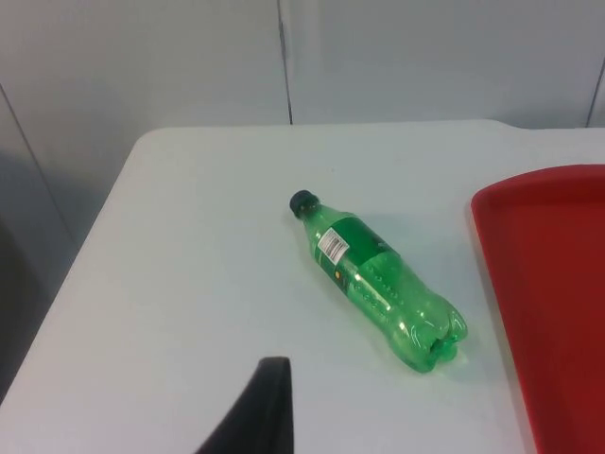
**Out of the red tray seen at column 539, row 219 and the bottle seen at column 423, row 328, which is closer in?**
the bottle

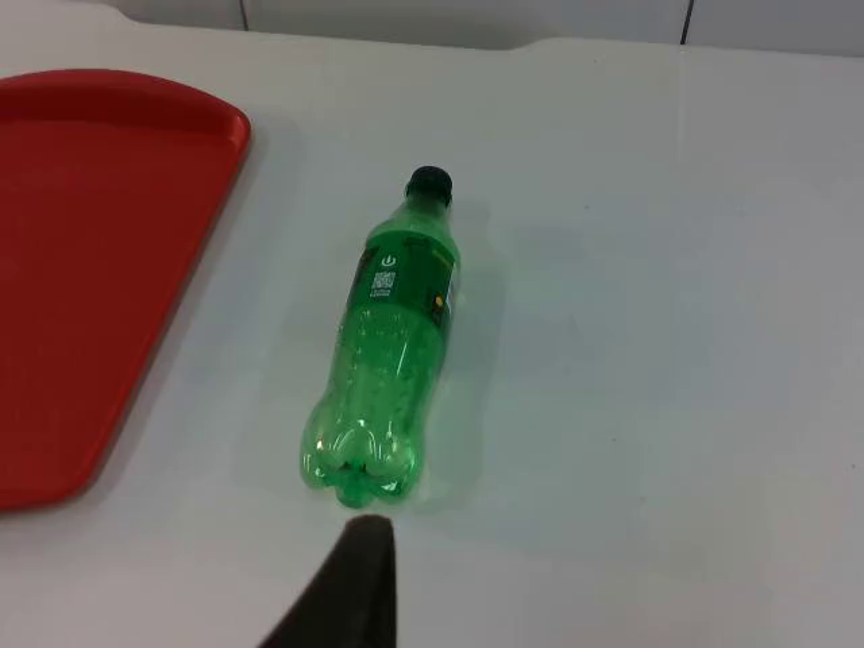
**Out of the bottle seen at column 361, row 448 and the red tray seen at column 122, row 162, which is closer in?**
the bottle

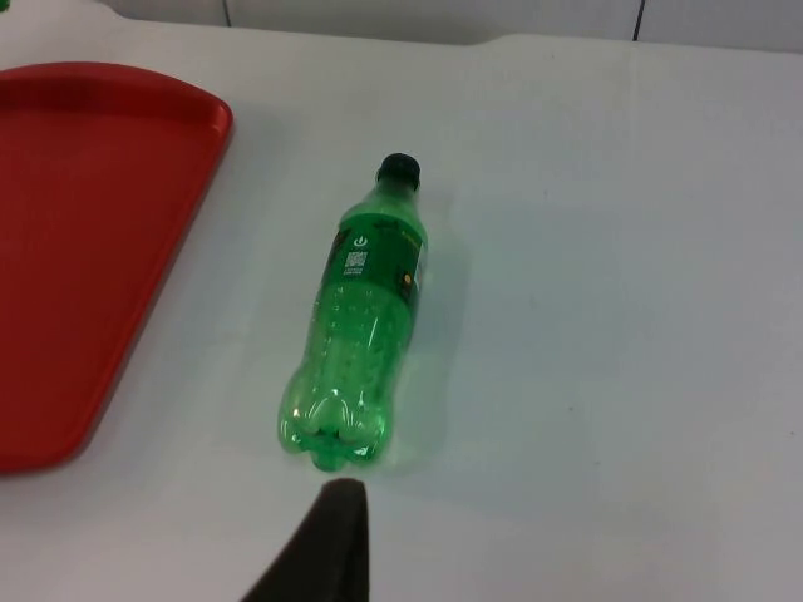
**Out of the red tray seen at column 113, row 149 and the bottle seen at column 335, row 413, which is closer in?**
the bottle

